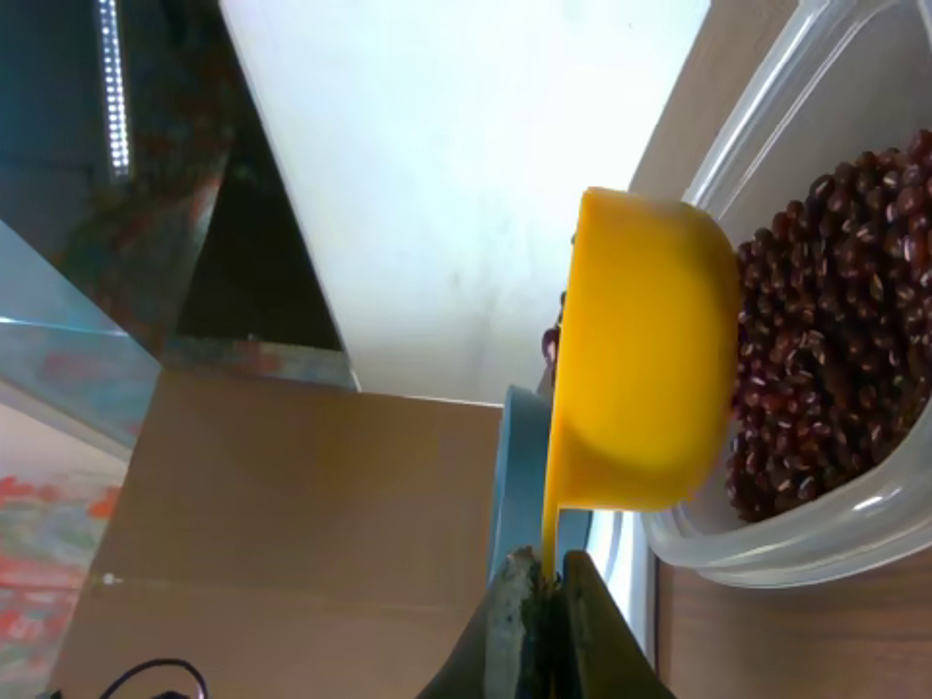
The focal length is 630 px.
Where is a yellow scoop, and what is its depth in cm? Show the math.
Pixel: (647, 342)
Opposite edges: (632, 509), (662, 202)
Apparent span = √((662 - 632)² + (509 - 202)²) = 308 px
Real span ≈ 5.5 cm
Depth = focal length × real span / apparent span = 630 × 5.5 / 308 = 11.2 cm
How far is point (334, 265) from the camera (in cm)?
86.9
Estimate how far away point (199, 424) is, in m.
1.258
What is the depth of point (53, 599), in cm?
220.2
